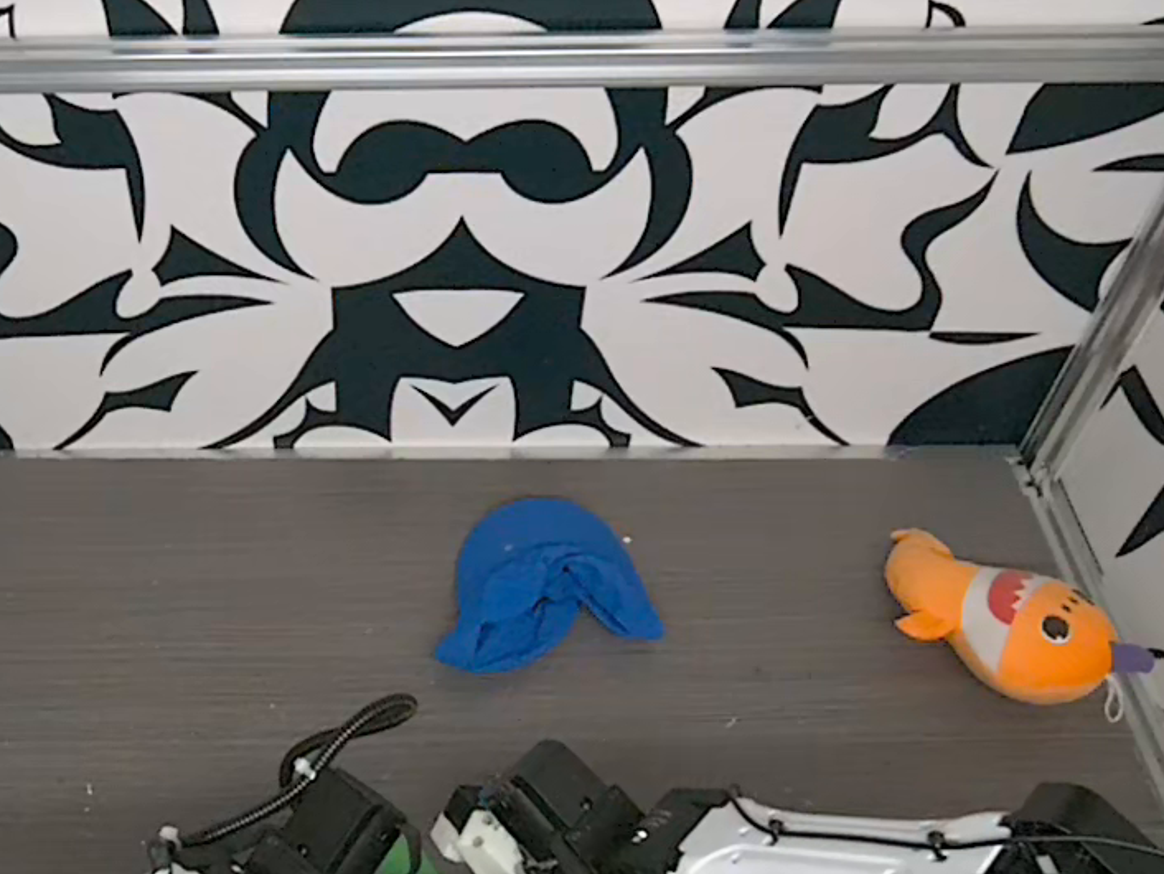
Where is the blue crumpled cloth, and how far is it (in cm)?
(520, 582), 106.8 cm
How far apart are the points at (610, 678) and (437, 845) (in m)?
0.27
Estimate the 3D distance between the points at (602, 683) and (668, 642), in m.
0.07
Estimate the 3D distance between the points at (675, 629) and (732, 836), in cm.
46.9
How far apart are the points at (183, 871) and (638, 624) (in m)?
0.55
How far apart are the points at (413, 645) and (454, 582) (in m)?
0.09
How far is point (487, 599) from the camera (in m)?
1.06
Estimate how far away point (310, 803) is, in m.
0.73
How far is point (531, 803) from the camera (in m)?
0.75
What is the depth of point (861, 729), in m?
1.04
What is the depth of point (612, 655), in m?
1.08
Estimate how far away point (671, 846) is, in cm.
66.9
